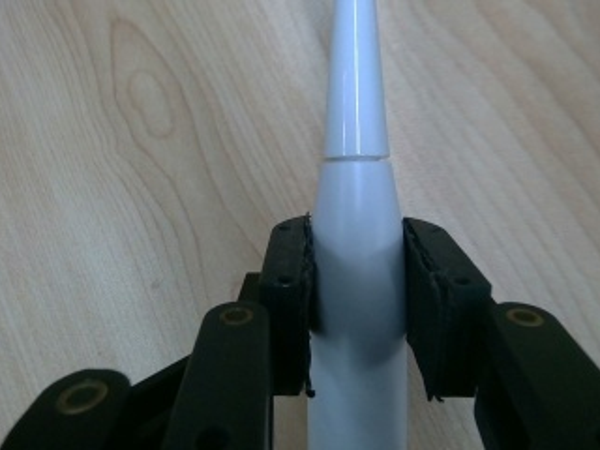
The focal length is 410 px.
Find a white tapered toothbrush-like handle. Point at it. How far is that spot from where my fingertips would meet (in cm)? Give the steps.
Where the fingertips would meet: at (351, 256), depth ≈ 11.2 cm
White tapered toothbrush-like handle: at (355, 113), depth ≈ 8.7 cm
Ahead = object depth − fingertip depth = 8.7 − 11.2 = -2.5 cm
Right of the fingertips ≈ -0.1 cm
Down from the fingertips ≈ -3.2 cm
Total distance = √(ahead² + right² + down²) = √((-2.5)² + (-0.1)² + (-3.2)²) = 4.1 cm
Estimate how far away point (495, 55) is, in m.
0.13
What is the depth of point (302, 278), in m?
0.08
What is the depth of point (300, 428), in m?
0.12
